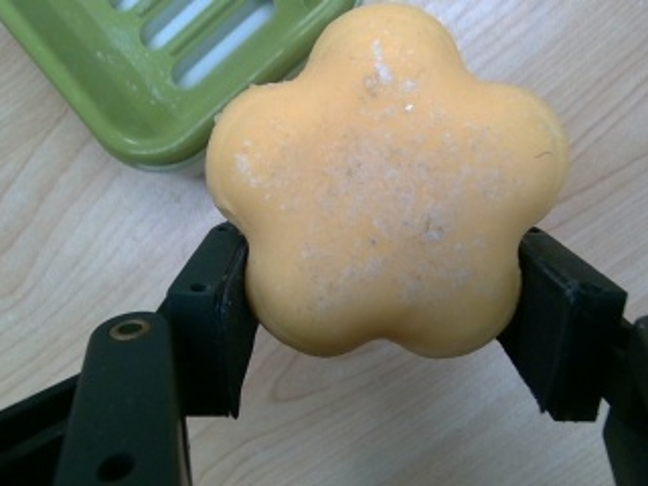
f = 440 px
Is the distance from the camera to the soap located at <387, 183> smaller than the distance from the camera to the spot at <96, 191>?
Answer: Yes.
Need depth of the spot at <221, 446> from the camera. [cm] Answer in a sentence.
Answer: In camera coordinates, the spot at <221, 446> has a depth of 16.5cm.
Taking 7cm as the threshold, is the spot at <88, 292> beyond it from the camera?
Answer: Yes.
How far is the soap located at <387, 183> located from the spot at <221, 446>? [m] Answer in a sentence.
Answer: A string stretched from the soap located at <387, 183> to the spot at <221, 446> would measure 0.137m.
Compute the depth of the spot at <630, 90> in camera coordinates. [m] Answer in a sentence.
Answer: The spot at <630, 90> sits 0.146m from the camera.
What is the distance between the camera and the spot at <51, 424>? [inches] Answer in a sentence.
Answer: The estimated depth of the spot at <51, 424> from the camera is 2.6in.
